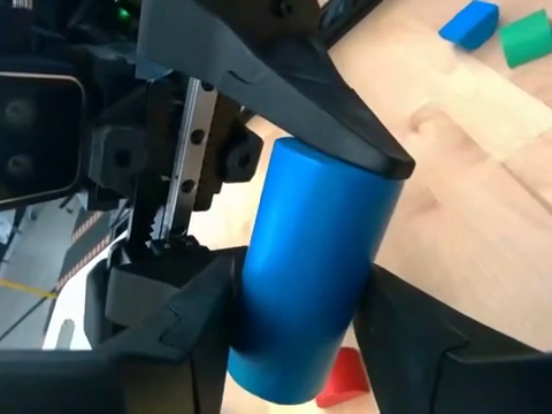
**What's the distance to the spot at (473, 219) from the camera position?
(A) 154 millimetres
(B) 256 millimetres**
B

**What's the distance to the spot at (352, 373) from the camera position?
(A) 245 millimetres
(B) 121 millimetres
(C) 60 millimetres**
A

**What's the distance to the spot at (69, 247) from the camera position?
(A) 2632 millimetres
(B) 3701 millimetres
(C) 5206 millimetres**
B

